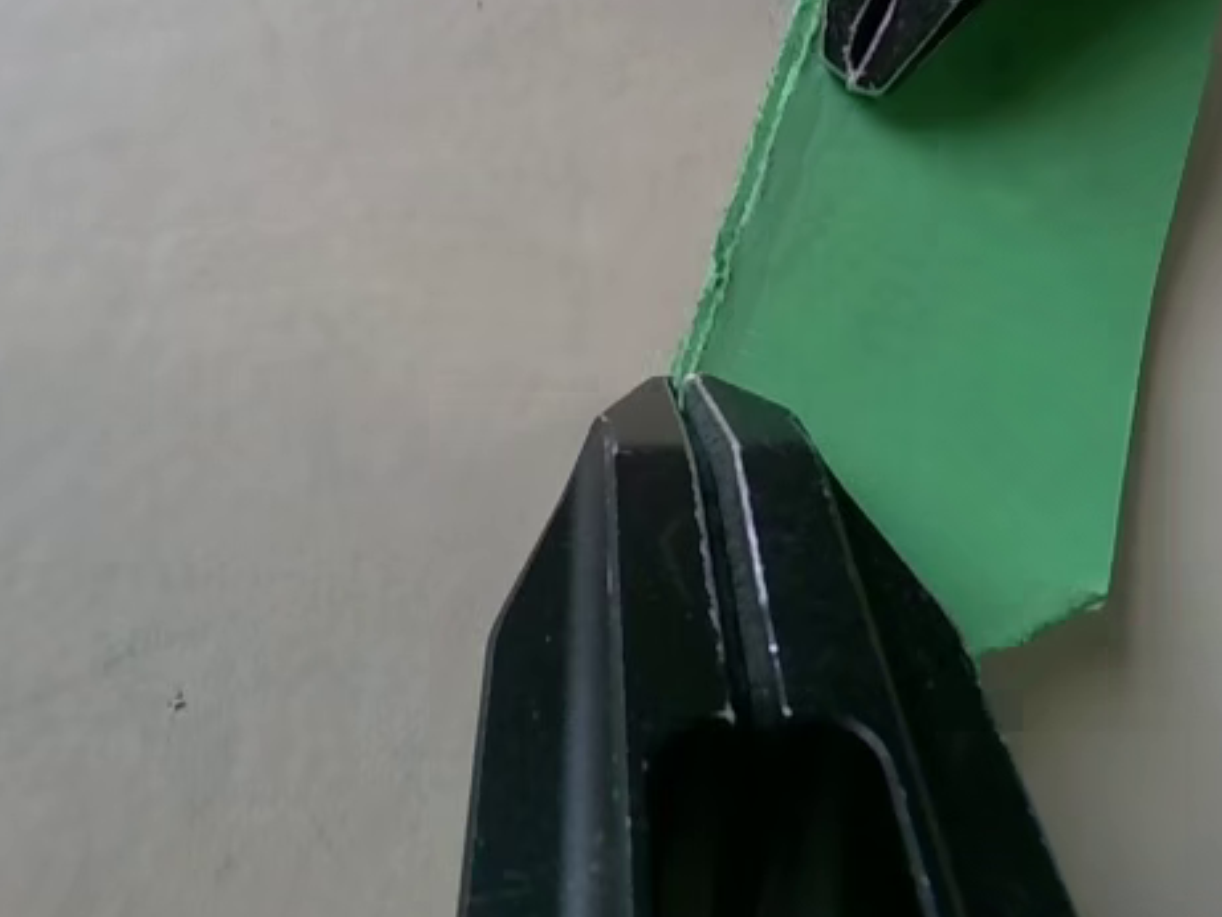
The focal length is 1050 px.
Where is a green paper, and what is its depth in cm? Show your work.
Pixel: (937, 255)
Opposite edges: (719, 235), (1146, 318)
Span in pixels = sqrt((1146 - 719)**2 + (318 - 235)**2) = 435 px
Real span ~ 4.6 cm
Depth = focal length * real span / span in pixels = 1050 * 4.6 / 435 = 11.1 cm
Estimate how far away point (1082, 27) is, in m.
0.120
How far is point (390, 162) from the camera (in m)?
0.114
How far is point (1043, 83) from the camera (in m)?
0.119
